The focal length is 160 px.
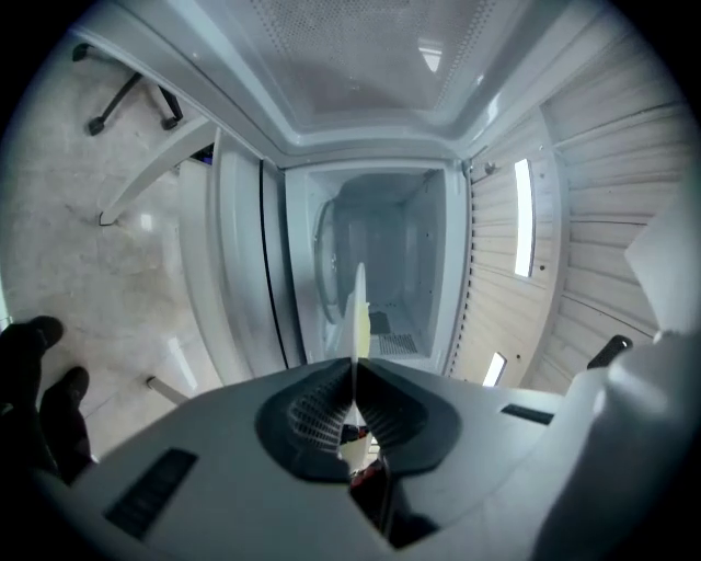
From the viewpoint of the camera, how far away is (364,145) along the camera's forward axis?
5.89 inches

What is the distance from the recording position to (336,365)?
3.79 inches

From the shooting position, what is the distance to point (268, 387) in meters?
0.064

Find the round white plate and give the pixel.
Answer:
(358, 316)

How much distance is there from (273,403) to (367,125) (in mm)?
206

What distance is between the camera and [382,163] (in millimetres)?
176

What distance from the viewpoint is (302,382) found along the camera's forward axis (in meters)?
0.073

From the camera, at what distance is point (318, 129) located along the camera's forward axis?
127mm

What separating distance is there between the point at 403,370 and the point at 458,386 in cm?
3.2

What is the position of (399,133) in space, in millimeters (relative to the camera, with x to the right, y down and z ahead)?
(42, -135, 123)

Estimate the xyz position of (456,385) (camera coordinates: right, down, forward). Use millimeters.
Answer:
(47, 50, 61)

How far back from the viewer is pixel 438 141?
12.2 centimetres

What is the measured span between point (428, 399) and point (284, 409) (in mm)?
59

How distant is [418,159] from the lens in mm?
161
